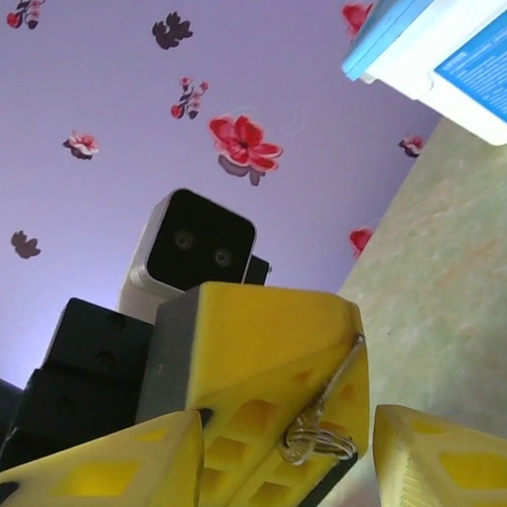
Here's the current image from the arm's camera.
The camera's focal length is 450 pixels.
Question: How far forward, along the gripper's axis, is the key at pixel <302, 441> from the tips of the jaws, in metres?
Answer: 0.005 m

